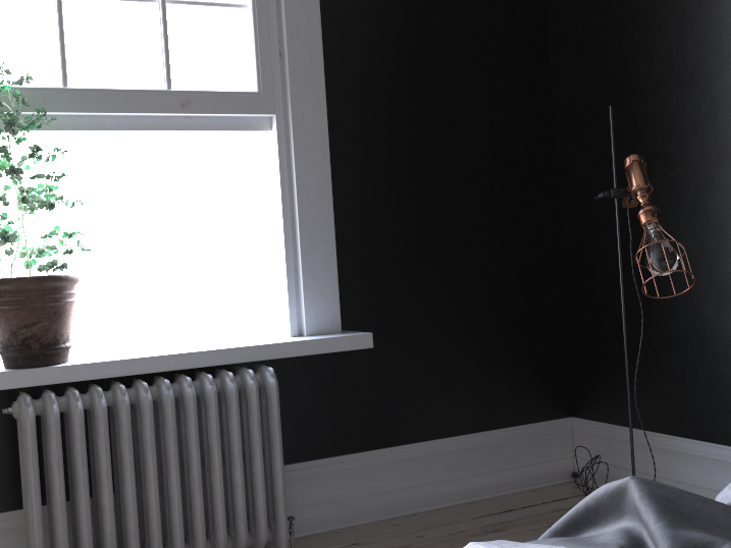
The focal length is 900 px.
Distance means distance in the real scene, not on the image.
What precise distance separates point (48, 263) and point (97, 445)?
708 millimetres

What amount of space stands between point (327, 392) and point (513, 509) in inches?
41.5

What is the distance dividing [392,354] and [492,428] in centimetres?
70

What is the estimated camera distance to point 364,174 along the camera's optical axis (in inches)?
170

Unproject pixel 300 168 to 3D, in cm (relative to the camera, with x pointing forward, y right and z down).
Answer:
(400, -29, -47)

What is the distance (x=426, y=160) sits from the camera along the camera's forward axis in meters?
4.47

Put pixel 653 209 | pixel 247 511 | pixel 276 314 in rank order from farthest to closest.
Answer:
pixel 276 314 > pixel 247 511 > pixel 653 209

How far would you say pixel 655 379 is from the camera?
4322 millimetres

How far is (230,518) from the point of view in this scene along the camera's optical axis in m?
3.68

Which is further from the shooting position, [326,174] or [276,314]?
[276,314]

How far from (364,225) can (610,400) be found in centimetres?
154

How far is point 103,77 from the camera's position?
366 centimetres

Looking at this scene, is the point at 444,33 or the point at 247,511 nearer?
the point at 247,511

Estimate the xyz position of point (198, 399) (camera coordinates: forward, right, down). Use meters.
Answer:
(3.70, -0.69, 0.52)

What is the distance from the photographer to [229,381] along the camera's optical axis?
3600 mm

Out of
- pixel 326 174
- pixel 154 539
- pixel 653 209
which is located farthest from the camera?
pixel 326 174

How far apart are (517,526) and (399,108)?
2027mm

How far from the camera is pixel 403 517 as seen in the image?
4288 millimetres

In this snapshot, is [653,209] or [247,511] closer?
[653,209]

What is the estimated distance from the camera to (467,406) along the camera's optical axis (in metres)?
4.56

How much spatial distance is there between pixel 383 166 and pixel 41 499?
7.02ft

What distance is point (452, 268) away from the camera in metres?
4.53

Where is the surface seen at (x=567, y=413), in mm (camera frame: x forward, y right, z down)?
(4845, 1068, 738)
